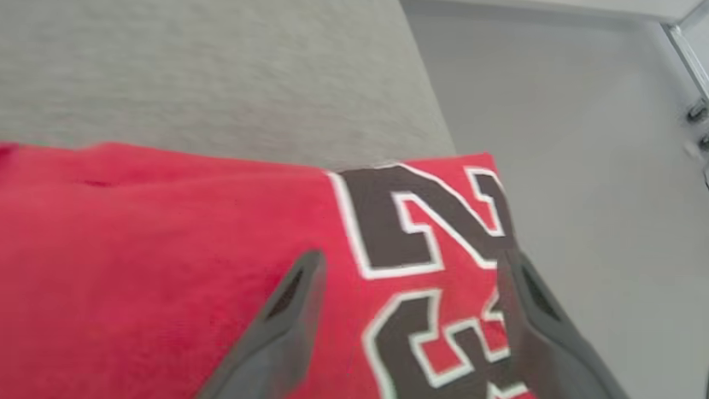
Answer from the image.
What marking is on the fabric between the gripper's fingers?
It has large, dark, blocky characters with white outlines.
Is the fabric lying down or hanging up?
Lying down
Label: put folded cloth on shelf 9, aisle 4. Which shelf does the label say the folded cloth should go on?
The label says it should go on shelf 9.
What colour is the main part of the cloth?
Red
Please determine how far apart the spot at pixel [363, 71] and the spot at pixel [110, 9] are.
Just about 131mm.
